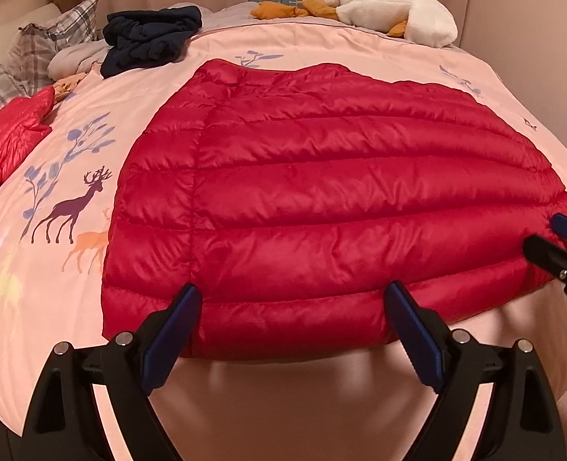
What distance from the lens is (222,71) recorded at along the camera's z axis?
0.720 feet

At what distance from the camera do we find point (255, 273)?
11.0 centimetres

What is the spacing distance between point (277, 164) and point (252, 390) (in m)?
0.121

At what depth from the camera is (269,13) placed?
0.690 metres

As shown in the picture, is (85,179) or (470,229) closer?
(470,229)

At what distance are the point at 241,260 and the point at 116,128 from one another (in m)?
0.348

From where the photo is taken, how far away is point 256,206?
0.391 feet

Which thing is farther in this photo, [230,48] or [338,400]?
[230,48]

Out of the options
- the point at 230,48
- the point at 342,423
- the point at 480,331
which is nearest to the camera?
the point at 342,423

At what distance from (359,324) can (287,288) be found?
1.46 inches

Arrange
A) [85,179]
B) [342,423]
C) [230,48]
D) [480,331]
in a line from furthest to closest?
[230,48], [85,179], [480,331], [342,423]

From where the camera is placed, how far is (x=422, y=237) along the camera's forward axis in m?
0.109

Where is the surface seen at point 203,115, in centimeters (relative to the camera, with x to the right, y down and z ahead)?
(-5.7, -8.0, 16.2)

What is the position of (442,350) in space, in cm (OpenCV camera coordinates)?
(4.9, 3.9, 6.3)

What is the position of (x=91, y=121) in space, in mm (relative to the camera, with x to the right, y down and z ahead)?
(-352, -191, 335)

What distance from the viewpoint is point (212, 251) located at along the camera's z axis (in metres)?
0.114

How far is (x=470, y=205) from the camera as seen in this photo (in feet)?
0.376

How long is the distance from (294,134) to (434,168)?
3.20 inches

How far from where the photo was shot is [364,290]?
110 mm

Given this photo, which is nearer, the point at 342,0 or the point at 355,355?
the point at 355,355

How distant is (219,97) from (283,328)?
19.0cm

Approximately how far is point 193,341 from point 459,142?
19.3cm

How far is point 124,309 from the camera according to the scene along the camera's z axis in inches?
4.27
